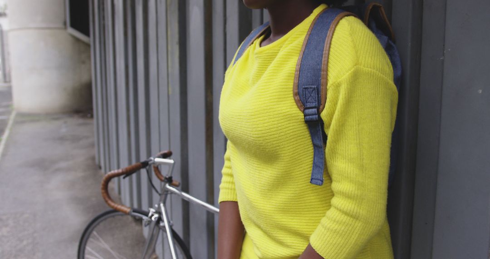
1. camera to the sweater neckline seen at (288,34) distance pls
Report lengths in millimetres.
In camera coordinates, the sweater neckline seen at (288,34) has a depth of 1310 millimetres.
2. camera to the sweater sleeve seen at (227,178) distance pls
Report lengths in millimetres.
In camera coordinates, the sweater sleeve seen at (227,178) has a depth of 1553 millimetres.
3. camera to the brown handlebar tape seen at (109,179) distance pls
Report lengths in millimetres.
In camera coordinates, the brown handlebar tape seen at (109,179) has a depth of 2358 millimetres.
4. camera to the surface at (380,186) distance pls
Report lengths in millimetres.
In camera coordinates, the surface at (380,186) has a depth of 1173 millimetres.
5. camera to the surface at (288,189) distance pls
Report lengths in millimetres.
In camera coordinates, the surface at (288,189) has a depth of 1296 millimetres.
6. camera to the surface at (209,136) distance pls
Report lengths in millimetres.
In camera coordinates, the surface at (209,136) has a depth of 2330 millimetres.
